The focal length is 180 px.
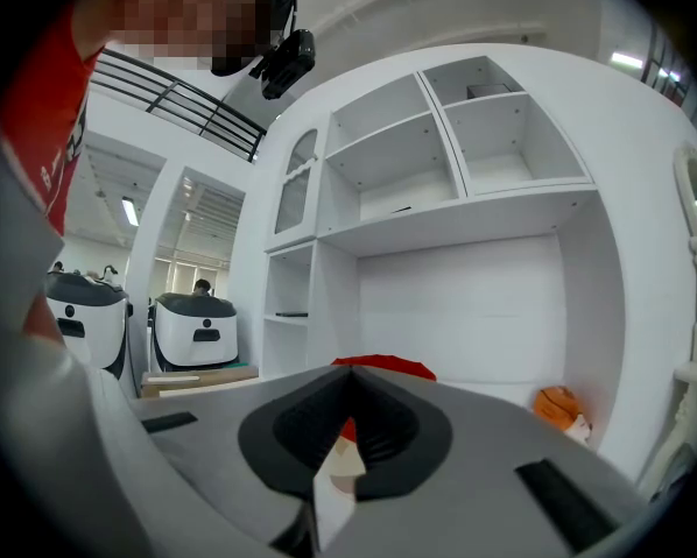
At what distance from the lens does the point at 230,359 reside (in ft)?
3.166

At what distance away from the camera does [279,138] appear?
1608 mm

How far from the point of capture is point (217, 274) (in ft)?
13.666

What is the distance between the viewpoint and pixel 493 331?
391 millimetres

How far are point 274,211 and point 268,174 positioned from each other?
3.981 ft

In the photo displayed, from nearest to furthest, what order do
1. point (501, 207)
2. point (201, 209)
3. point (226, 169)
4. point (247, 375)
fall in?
point (501, 207) < point (247, 375) < point (226, 169) < point (201, 209)

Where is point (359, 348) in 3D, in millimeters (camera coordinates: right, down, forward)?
(40, 259, 626)

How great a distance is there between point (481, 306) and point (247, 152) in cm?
306.9

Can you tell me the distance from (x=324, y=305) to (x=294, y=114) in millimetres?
2326

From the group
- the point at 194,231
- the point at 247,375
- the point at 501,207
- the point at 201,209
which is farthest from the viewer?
the point at 194,231

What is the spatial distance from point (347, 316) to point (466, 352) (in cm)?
38.5

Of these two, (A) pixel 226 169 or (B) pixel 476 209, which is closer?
(B) pixel 476 209

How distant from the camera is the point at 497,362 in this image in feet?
1.215

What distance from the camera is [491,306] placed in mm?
405

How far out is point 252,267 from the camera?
4.272ft

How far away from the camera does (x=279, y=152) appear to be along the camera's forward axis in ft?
4.857

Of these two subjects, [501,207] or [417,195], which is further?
[417,195]

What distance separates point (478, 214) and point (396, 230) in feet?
0.626

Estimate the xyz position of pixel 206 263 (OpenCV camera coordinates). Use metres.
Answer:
(-3.723, -0.372, 3.930)

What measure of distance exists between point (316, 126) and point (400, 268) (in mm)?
712

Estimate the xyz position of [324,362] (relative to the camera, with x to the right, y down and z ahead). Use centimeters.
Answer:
(-7.0, 24.5, 48.6)

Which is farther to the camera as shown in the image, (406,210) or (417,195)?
(417,195)

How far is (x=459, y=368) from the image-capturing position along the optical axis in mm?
427
